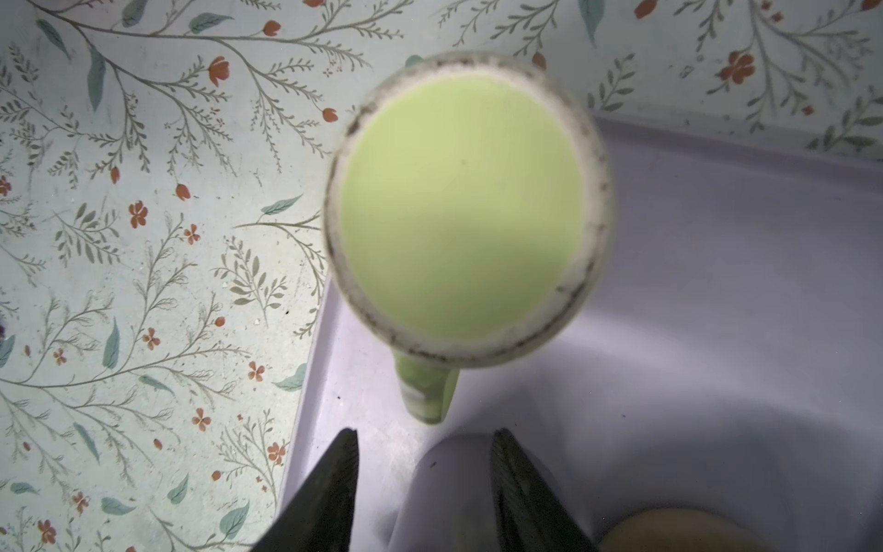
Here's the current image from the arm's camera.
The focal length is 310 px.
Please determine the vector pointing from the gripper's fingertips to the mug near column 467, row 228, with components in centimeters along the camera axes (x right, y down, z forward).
(0.9, -5.8, -3.2)
